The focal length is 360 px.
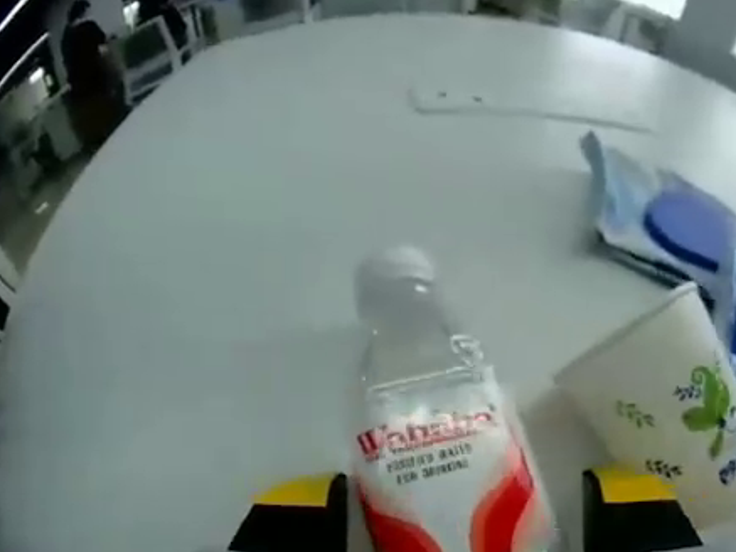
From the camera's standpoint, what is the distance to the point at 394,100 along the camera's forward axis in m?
0.325

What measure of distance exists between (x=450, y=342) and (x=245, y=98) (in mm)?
407

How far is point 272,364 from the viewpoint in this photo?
162 mm

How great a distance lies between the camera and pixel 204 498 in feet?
0.409

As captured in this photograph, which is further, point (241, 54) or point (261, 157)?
point (241, 54)

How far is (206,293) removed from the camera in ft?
0.637

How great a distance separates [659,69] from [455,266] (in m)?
0.865

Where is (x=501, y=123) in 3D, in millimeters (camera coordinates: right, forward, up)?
(111, 286, 141)

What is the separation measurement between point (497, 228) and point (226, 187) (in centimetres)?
20.0

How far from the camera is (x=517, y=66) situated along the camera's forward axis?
0.401m

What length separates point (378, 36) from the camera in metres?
0.523

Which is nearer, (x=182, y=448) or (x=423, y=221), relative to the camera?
(x=182, y=448)

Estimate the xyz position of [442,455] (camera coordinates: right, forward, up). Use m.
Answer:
(0.016, 0.077, -0.043)

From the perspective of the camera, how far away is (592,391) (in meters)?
0.092

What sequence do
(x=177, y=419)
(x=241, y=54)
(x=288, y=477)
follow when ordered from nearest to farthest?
(x=288, y=477)
(x=177, y=419)
(x=241, y=54)

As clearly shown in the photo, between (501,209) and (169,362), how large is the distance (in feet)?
0.703

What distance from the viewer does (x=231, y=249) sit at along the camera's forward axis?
0.701 ft

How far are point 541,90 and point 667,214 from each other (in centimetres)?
23.9

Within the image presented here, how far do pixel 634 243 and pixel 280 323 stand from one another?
0.682 feet

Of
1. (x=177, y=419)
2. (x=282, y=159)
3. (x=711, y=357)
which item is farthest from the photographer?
(x=282, y=159)

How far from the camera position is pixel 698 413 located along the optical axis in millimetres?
67

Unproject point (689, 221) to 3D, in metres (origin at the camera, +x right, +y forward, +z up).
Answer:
(0.226, 0.180, 0.050)
